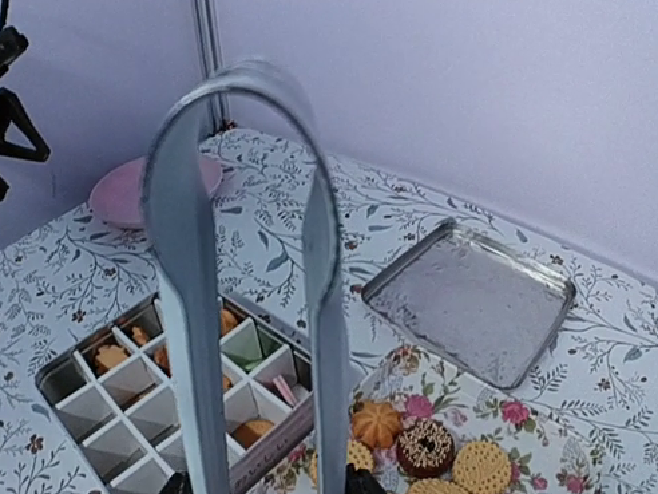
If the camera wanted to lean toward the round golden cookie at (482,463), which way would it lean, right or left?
right
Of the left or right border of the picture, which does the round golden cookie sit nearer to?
right
